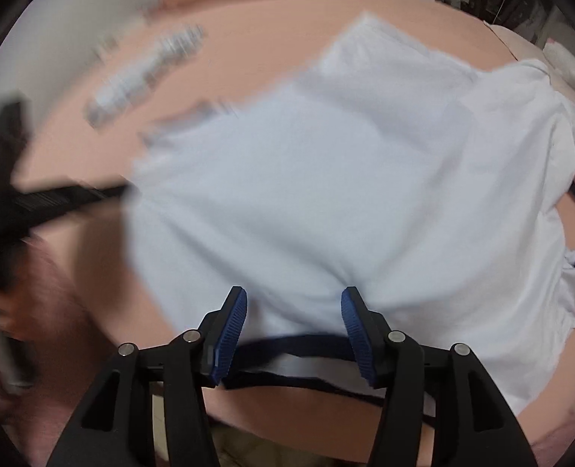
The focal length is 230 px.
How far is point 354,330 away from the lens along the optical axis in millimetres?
94

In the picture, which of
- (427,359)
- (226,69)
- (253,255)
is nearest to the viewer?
(427,359)

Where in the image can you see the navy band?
(293,343)

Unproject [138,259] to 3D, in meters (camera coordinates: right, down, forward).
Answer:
(-0.128, 0.022, 0.170)

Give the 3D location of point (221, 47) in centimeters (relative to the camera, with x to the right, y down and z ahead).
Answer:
(-11.6, -32.0, 29.3)

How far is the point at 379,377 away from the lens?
0.199ft

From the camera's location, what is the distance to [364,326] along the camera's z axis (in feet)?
0.281

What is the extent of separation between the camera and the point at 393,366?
0.062 meters

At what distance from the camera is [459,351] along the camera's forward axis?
60mm

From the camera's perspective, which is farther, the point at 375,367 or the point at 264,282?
the point at 264,282

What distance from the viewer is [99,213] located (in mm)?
197

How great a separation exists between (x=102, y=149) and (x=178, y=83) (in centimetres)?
14.7

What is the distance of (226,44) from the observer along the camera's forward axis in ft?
0.969

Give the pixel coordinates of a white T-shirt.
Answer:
(331, 176)

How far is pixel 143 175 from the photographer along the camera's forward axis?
0.197m

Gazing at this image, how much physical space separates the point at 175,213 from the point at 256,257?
80 millimetres

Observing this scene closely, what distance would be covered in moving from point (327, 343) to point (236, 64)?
0.343 meters

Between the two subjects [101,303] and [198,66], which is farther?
[198,66]

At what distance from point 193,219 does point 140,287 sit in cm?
7.6
